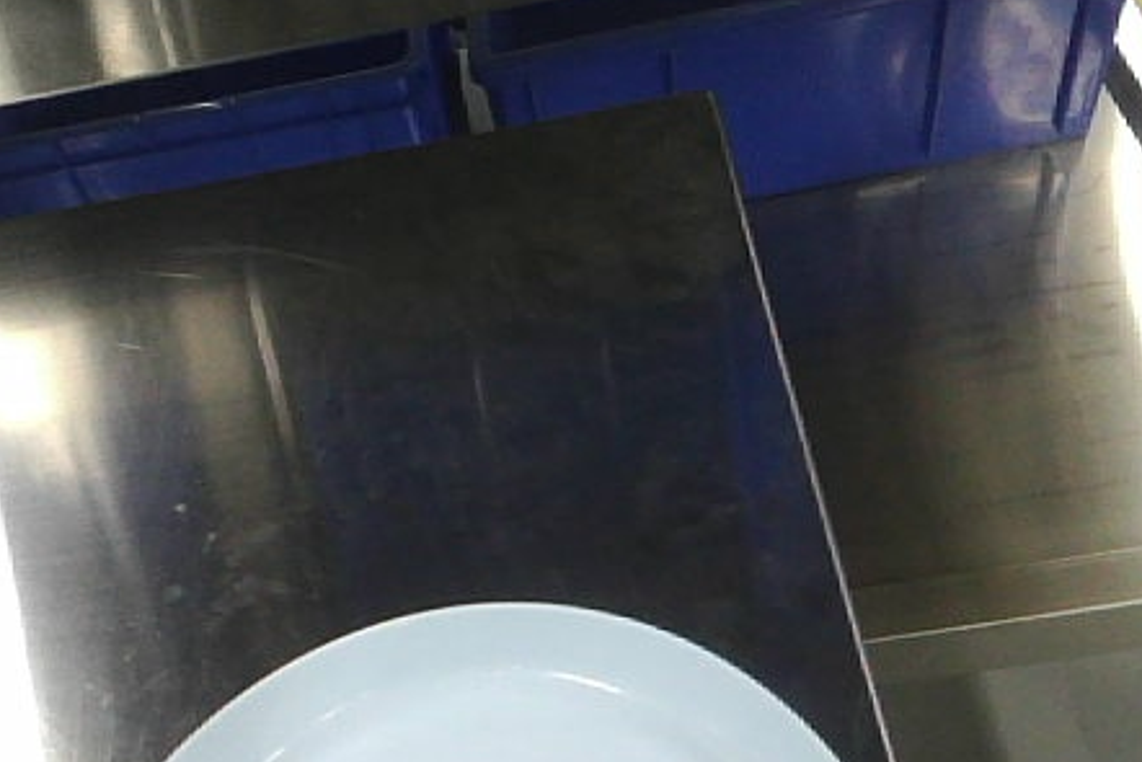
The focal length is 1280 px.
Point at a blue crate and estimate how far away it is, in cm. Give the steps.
Position in the image: (846, 71)
Endpoints: (481, 81), (1101, 81)
Span in pixels = 1101 − 481 = 620 px
Physical span ≈ 47.2 cm
Distance = focal length × physical span ÷ span in pixels = 1280 × 47.2 ÷ 620 = 97.4 cm
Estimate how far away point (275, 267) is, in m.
0.437
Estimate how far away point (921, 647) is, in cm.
78.1
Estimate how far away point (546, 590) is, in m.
0.340
